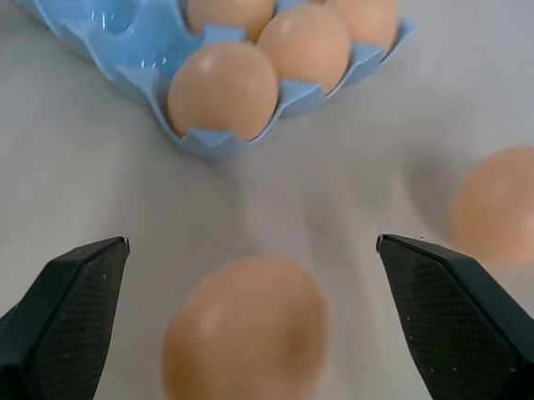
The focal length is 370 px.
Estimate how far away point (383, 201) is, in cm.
16.4
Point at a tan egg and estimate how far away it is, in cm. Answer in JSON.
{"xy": [224, 88], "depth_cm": 14.9}
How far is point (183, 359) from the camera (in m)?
0.096
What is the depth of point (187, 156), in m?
0.176
